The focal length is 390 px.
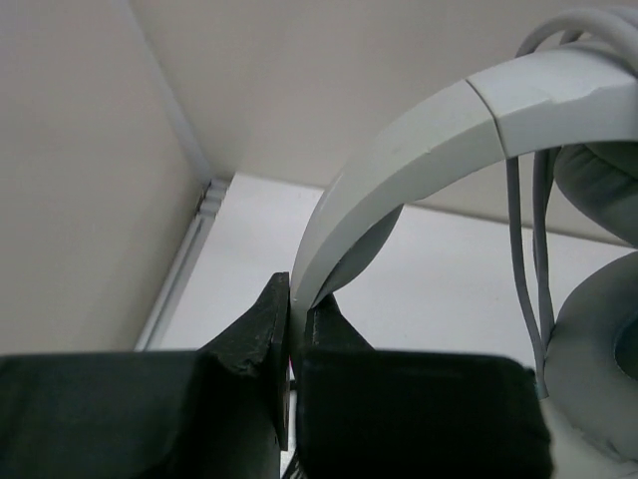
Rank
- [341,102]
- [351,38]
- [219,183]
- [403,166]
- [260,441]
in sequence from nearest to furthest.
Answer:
[260,441] < [403,166] < [351,38] < [341,102] < [219,183]

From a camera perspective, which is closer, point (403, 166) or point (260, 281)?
point (403, 166)

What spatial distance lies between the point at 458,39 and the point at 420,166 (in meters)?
0.42

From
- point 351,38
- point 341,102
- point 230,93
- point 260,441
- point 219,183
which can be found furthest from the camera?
point 219,183

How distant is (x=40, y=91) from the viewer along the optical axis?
0.39m

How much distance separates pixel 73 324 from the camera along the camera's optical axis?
49.5 cm

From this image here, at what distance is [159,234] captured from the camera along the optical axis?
2.152ft

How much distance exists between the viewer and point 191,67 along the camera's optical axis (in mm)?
555

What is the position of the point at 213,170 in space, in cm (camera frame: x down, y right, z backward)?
(-14.2, -20.4, -75.9)

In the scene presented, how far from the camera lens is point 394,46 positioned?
1.483 feet

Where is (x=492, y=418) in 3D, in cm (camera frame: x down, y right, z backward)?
(1.4, 1.4, -3.1)

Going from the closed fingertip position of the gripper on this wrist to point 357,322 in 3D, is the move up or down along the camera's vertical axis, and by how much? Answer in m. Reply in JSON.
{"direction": "down", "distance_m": 0.105}

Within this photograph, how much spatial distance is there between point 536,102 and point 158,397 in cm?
8.1

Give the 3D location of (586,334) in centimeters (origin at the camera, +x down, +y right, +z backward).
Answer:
(3.9, 11.4, -16.5)

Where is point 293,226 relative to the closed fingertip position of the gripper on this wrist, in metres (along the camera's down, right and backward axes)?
(-0.047, -0.038, -0.538)

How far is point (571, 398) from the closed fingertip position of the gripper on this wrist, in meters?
0.13

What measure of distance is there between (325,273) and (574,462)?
0.15 metres

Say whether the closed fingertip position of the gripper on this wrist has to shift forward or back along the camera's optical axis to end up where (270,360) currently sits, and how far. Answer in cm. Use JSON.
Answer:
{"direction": "back", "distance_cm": 7.5}

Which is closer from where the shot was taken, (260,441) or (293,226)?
(260,441)

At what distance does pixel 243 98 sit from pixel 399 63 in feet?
0.78

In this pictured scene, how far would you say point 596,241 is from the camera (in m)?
0.67

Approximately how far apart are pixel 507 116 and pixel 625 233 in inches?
2.06

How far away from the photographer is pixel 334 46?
47.2 cm

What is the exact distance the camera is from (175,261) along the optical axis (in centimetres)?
68.6

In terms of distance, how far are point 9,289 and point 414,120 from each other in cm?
46.3

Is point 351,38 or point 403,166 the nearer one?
point 403,166

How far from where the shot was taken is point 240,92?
573 millimetres
